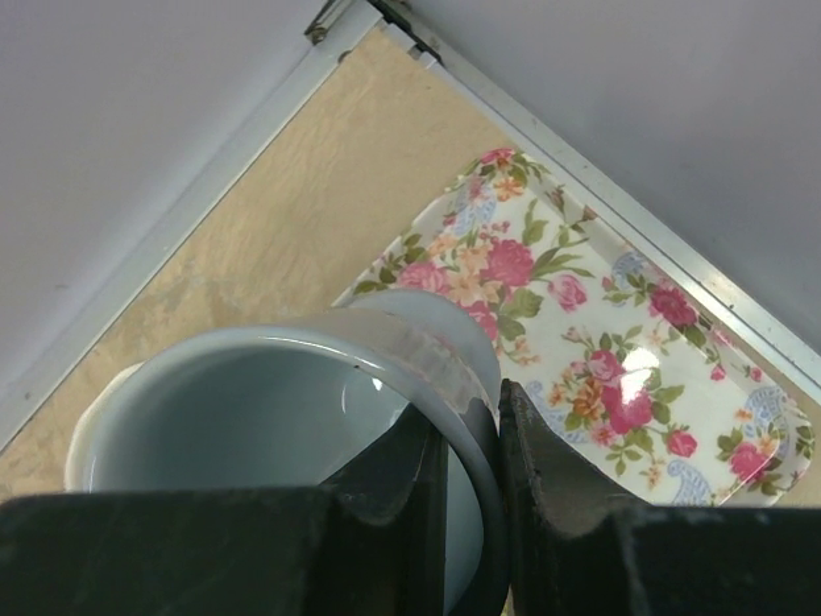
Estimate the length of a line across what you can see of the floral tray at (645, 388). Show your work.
Real span ≈ 21.6 cm
Edges: (421, 214), (799, 475)
Apparent span = sqrt((799 - 421)^2 + (475 - 214)^2) = 459 px
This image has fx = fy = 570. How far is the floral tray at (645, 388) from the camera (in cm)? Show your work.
Distance from the camera = focal length * real span / apparent span = 570 * 21.6 / 459 = 26.8 cm
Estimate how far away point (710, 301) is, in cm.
29.4
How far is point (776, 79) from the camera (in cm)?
16.0
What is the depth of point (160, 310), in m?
0.338
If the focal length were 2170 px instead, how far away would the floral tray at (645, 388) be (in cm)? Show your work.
Distance from the camera = focal length * real span / apparent span = 2170 * 21.6 / 459 = 102.1 cm
